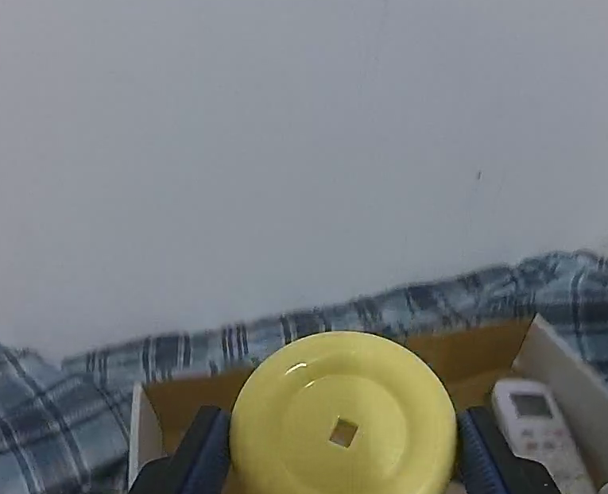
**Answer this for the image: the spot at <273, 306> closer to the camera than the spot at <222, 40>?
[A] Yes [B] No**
B

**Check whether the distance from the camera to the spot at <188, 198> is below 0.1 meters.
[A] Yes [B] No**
B

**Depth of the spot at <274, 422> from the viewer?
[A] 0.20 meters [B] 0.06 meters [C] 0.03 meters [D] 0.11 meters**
D

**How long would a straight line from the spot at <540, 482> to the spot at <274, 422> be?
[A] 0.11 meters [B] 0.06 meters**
B

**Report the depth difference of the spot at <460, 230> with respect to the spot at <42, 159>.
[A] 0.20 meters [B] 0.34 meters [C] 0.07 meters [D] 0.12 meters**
D

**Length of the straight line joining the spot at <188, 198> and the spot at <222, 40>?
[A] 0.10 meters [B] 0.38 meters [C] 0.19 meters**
A

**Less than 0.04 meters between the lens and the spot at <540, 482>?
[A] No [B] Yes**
A

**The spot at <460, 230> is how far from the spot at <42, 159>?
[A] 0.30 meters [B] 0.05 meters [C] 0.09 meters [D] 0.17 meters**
A

